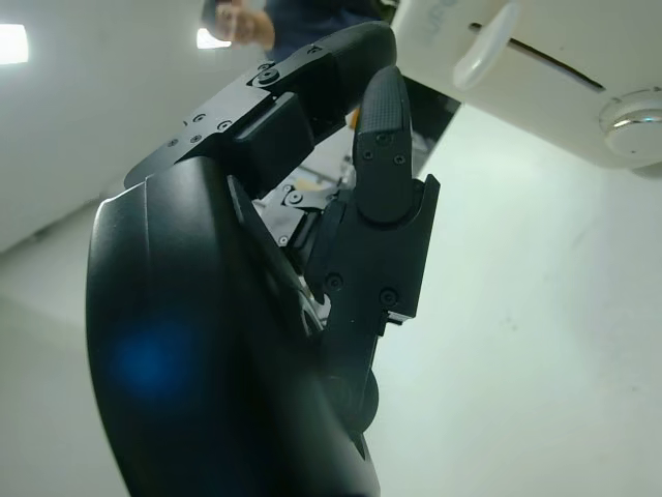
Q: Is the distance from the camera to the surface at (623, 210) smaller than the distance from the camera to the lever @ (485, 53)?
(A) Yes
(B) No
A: B
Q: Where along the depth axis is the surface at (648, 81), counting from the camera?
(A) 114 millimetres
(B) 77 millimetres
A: A
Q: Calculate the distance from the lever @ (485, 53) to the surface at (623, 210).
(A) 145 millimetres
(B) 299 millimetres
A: A
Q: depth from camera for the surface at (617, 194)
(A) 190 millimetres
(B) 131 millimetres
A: A
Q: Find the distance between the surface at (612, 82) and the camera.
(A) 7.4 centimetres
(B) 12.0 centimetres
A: B
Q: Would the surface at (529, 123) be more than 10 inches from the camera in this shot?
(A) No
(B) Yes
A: A
